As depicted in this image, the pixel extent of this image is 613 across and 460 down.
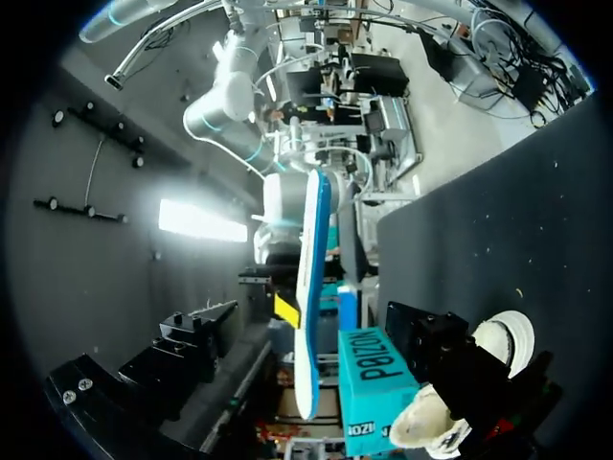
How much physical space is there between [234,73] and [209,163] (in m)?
3.158

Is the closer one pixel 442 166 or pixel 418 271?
pixel 418 271

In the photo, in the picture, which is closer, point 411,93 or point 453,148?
point 453,148

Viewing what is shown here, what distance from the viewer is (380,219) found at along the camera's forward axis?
0.703 metres

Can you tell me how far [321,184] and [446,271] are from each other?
0.956 feet

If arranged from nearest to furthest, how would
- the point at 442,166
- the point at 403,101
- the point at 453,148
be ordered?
1. the point at 453,148
2. the point at 442,166
3. the point at 403,101

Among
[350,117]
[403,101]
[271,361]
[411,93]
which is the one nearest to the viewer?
[411,93]

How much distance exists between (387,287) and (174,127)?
3.076 metres

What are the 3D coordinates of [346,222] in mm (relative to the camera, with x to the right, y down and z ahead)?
(302, -113, 1782)

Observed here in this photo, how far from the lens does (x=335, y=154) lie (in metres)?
3.726

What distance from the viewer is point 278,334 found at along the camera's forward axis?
6.087 feet

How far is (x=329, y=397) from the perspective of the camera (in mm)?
3248

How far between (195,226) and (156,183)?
2.964 ft

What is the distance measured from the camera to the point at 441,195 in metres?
0.298

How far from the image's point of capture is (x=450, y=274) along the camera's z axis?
274 mm

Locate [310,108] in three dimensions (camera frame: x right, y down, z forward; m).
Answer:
(-0.017, -1.500, 2.063)

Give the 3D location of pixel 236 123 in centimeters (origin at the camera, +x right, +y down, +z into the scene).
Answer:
(-19.0, -28.0, 42.3)

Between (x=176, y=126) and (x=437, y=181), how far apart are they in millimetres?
3180

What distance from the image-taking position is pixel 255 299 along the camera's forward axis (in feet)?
16.507

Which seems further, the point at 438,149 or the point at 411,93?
the point at 411,93

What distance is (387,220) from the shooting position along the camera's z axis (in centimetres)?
62.4

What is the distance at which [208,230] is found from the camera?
2.321m

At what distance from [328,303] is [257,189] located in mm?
3857
